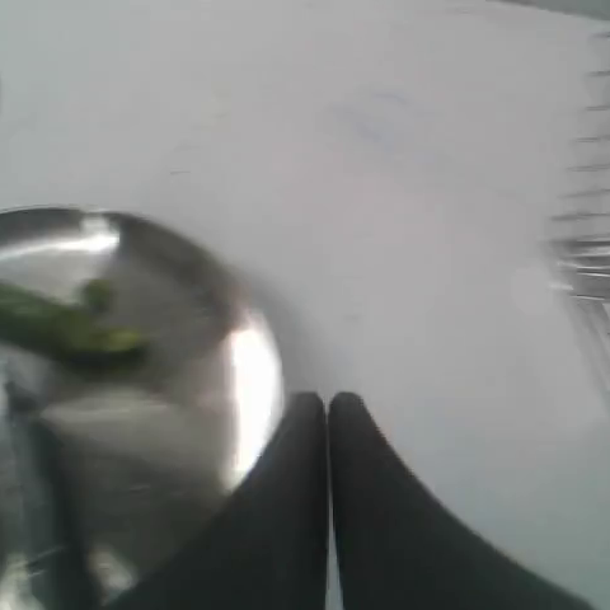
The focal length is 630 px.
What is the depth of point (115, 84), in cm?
50.1
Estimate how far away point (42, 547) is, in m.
0.289
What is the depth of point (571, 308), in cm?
36.0
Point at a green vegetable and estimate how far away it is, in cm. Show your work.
Location: (12, 314)
Edge pixels: (12, 342), (29, 291)
Size in the image = √((29 - 12)² + (342 - 291)²) = 54 px
True size ≈ 3.1 cm
Depth = focal length × true size / size in the image = 630 × 3.1 / 54 = 36.2 cm
